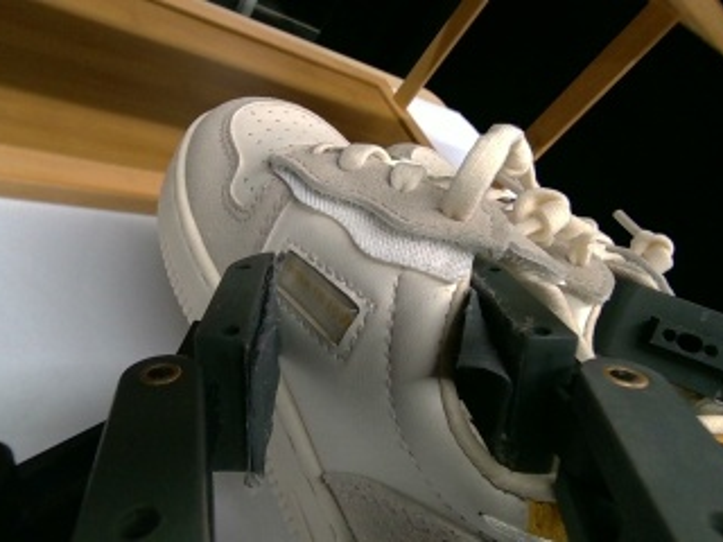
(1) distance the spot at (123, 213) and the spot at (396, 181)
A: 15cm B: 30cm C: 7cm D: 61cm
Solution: A
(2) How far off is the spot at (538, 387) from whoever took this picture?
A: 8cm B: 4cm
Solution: A
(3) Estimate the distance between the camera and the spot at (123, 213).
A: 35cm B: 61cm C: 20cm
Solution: C
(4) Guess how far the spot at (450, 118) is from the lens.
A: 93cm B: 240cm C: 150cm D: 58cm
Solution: D
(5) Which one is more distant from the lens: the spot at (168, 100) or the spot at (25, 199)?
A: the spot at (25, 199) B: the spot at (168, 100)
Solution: B
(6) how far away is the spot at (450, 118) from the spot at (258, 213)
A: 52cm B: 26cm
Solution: A
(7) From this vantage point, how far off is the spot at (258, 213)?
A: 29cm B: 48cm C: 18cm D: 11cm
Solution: D
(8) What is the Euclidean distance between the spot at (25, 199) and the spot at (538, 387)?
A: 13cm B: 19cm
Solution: B
